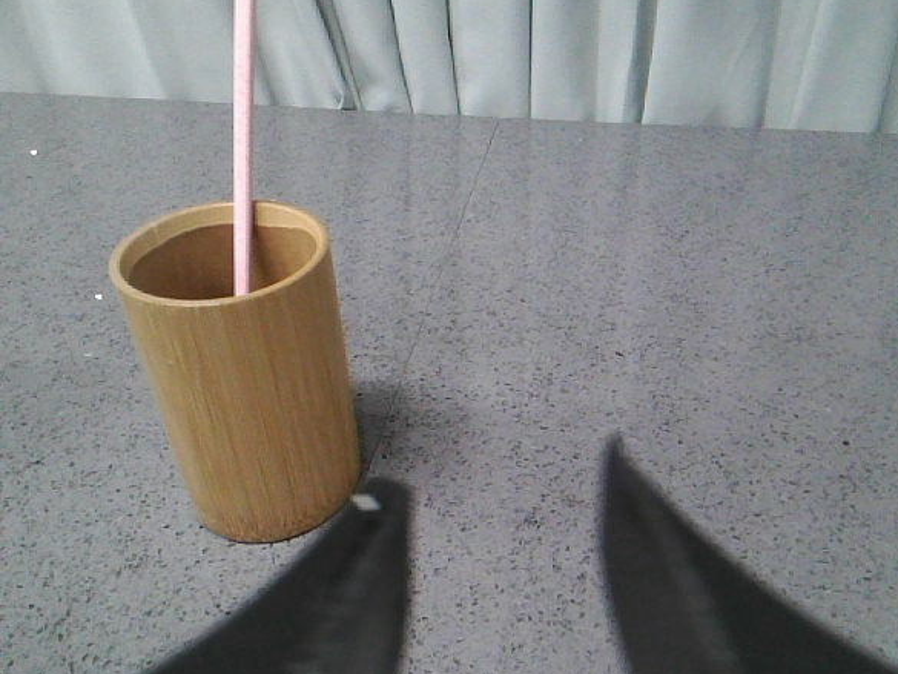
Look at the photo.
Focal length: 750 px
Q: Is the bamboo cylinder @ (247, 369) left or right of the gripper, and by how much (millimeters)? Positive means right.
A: -94
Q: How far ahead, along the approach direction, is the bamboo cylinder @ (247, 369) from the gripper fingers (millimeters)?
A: 161
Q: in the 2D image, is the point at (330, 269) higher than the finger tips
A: yes
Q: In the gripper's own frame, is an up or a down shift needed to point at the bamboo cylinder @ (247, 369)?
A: down
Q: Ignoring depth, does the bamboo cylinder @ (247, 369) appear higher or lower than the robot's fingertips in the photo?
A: higher
